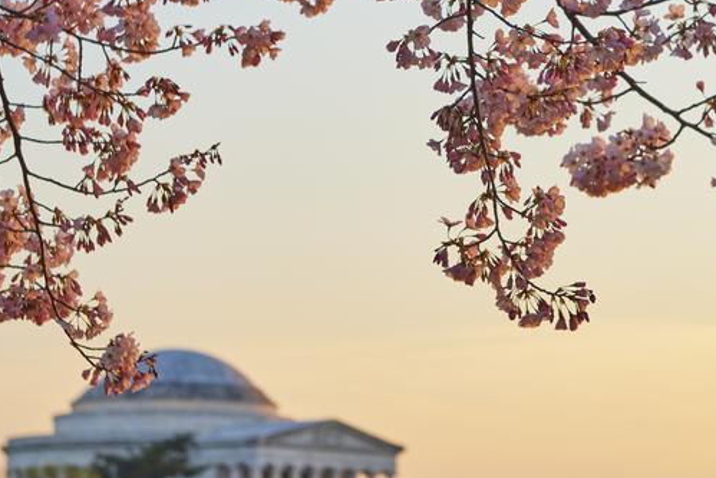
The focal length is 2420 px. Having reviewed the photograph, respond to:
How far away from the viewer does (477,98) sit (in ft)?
44.5

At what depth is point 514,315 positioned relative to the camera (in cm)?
1354

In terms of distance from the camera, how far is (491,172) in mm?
13759

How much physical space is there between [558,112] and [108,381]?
375 cm

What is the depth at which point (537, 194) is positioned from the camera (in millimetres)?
13805

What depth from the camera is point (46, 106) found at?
15983mm

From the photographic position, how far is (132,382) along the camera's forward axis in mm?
15969

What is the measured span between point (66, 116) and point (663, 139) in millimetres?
4517

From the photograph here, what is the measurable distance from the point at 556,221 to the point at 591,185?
806mm

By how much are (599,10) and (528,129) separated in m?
0.94

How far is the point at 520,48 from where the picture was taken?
13903 mm

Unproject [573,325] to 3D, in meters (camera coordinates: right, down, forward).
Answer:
(1.16, 0.47, 13.08)

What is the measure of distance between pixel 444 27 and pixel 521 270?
144 cm

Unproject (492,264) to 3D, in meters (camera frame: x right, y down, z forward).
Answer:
(0.76, 0.15, 13.72)

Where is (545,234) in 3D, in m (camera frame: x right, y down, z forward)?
(1.07, -0.02, 13.74)

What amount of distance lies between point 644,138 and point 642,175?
0.26 metres

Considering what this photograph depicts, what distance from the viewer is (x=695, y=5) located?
1361cm

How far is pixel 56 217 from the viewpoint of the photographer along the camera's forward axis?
53.2 ft
